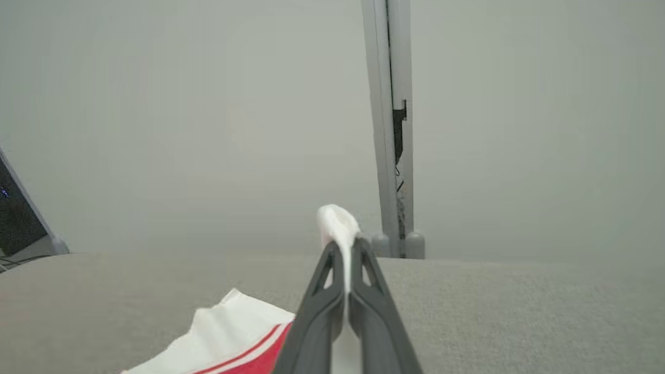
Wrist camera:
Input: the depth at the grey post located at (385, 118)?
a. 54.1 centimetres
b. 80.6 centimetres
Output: a.
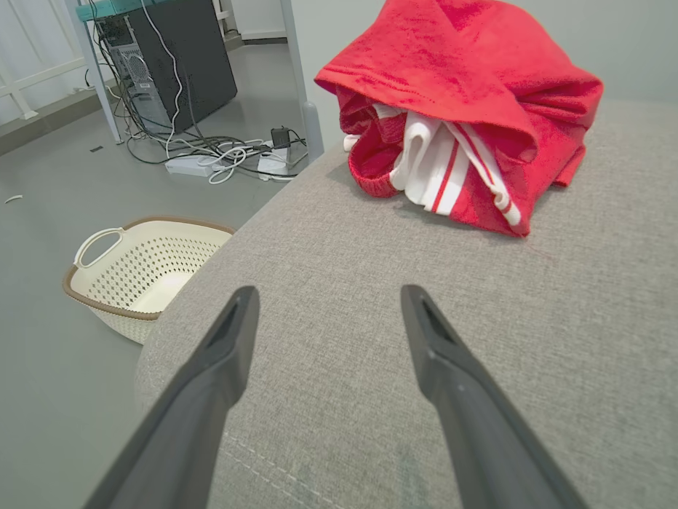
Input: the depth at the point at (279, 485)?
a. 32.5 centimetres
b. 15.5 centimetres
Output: b.
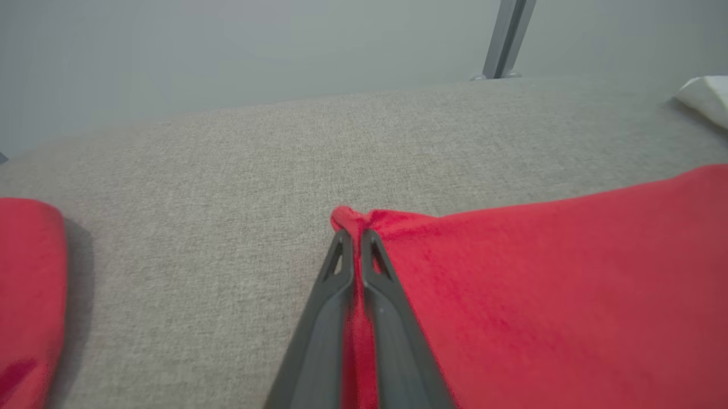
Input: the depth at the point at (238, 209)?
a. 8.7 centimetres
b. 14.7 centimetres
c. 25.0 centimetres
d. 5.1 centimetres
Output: b.
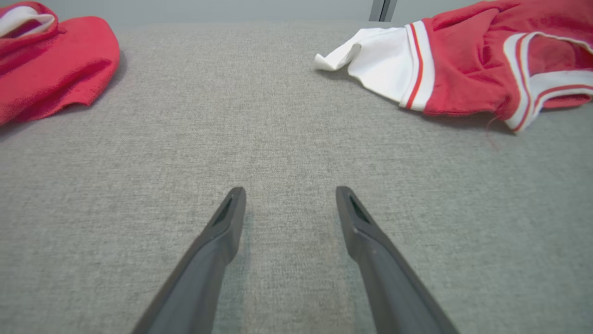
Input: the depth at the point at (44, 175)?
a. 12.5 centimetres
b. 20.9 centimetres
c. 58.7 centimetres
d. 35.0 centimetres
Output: a.
